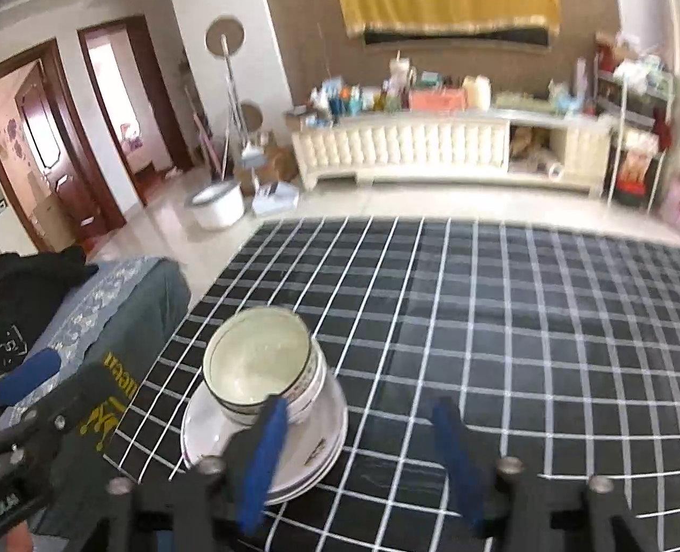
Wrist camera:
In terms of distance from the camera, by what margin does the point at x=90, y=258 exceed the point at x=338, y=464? That's about 6.3 feet.
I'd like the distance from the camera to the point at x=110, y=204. The camera is 7.8 feet from the point at x=110, y=204.
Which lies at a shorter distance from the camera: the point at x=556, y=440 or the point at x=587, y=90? Closer: the point at x=556, y=440
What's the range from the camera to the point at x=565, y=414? It's roughly 0.9 feet from the lens.
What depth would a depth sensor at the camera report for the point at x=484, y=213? Maybe 4.6 feet.
